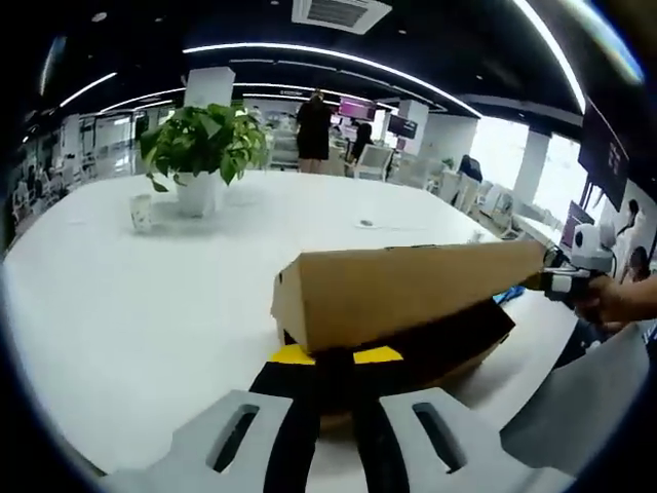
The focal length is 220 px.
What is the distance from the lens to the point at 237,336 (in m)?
0.246

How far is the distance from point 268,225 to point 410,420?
525 mm

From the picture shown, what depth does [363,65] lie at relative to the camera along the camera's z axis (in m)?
3.800

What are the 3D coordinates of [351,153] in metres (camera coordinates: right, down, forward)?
(0.208, -1.262, 2.828)

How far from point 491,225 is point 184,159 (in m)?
5.010

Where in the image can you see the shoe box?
[411,355]

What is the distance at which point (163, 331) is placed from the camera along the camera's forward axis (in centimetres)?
21.0

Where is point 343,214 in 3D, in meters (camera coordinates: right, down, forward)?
(0.021, -0.095, 0.672)

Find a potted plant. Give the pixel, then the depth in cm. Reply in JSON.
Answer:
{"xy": [200, 149], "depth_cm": 37.5}

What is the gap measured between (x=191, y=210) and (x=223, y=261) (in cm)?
24.3

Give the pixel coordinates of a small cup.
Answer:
[141, 213]

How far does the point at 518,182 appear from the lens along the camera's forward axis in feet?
11.593

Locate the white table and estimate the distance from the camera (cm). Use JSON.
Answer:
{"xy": [155, 298], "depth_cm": 25.0}

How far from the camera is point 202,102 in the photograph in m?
3.507

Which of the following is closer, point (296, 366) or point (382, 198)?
point (296, 366)

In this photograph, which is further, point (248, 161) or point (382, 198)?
point (382, 198)

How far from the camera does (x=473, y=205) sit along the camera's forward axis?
4.092 metres

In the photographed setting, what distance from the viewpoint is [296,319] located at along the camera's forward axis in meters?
0.090

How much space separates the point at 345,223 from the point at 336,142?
322.5 cm

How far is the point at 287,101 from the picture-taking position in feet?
17.933

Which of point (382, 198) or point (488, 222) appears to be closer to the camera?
point (382, 198)
